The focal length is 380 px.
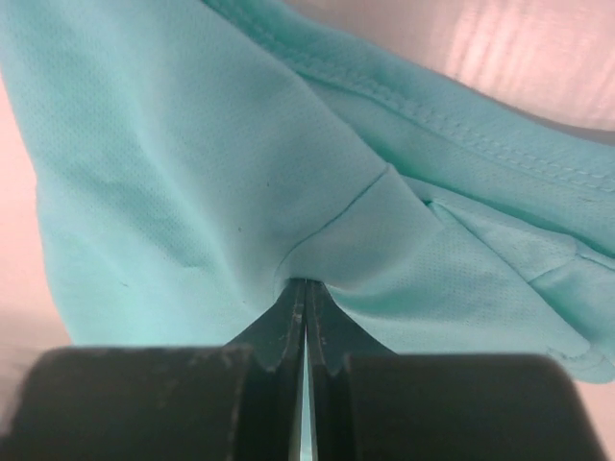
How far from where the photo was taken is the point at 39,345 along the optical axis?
0.787 feet

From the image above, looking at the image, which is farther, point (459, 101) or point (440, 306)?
point (440, 306)

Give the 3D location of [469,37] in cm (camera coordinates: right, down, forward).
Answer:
(4.3, -5.3, 9.9)

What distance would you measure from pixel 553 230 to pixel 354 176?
0.224 ft

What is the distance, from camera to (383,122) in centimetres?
11.0

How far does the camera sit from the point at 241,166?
11.6 cm

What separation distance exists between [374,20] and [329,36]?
0.013m

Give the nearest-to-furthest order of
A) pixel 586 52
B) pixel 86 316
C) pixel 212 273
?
pixel 586 52 → pixel 212 273 → pixel 86 316

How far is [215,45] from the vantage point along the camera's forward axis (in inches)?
3.89

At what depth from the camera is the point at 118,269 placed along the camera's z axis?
0.160 m

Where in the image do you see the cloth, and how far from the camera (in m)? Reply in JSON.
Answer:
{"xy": [288, 163], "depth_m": 0.116}

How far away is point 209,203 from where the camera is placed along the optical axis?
0.409 ft

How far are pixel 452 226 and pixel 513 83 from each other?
0.148 ft

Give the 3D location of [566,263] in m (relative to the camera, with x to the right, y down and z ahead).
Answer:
(0.086, 0.009, 0.124)

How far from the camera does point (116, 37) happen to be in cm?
10.3

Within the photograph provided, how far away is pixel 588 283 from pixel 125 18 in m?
0.165

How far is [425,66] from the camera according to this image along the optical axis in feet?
0.346

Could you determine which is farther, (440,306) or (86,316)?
(86,316)
